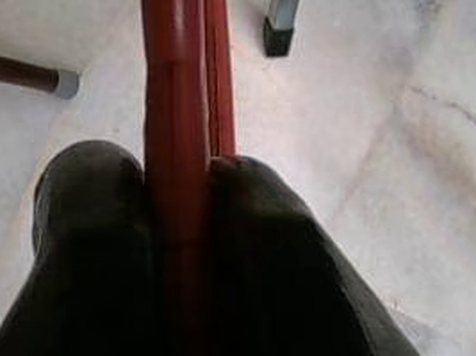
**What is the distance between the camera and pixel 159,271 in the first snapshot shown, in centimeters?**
8

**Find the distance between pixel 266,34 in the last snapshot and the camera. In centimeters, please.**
67

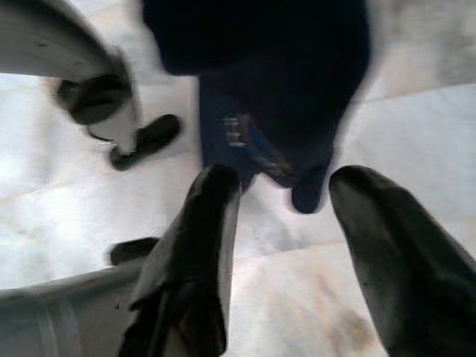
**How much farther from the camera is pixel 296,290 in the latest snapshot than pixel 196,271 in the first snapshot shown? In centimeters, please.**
58

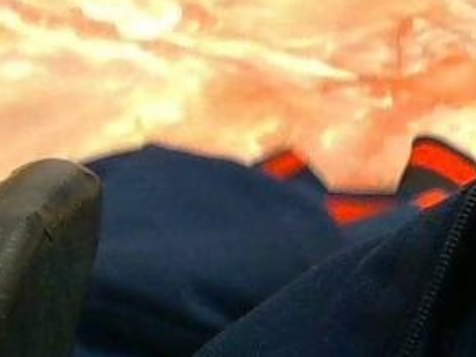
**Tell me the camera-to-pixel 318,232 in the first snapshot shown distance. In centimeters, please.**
7

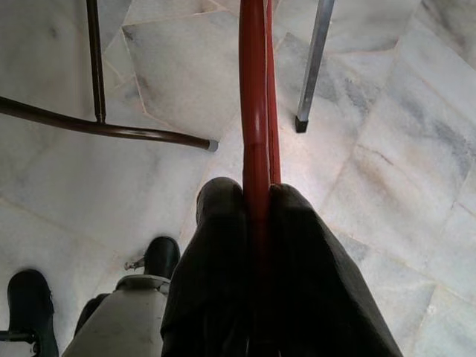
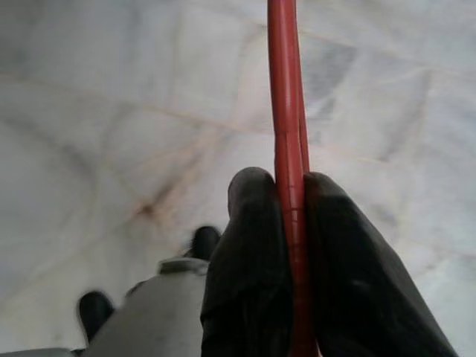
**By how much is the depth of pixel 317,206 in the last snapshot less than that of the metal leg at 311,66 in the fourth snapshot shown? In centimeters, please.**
53

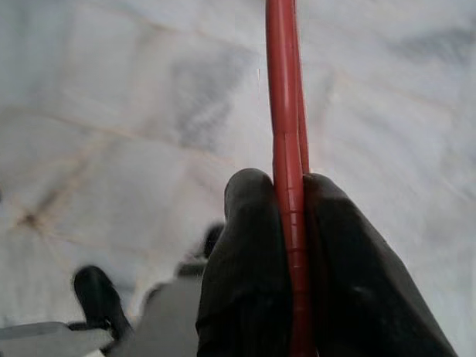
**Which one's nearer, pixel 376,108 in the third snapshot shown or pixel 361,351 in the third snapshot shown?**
pixel 361,351 in the third snapshot shown

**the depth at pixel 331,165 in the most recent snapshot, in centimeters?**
65

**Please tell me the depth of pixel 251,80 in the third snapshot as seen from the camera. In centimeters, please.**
42

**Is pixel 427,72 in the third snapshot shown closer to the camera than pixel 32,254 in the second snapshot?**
Yes.

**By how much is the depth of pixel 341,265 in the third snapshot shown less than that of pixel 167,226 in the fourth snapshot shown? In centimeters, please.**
50

